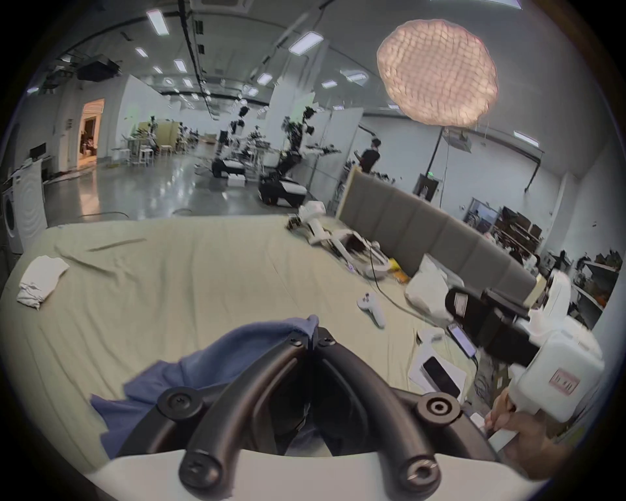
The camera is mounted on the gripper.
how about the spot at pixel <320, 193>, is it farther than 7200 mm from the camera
no
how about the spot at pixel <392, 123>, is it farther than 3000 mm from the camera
yes
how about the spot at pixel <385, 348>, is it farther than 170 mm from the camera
yes
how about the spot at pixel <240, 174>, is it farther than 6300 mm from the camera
no
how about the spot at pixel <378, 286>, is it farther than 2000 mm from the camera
no
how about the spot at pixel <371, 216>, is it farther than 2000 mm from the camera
no
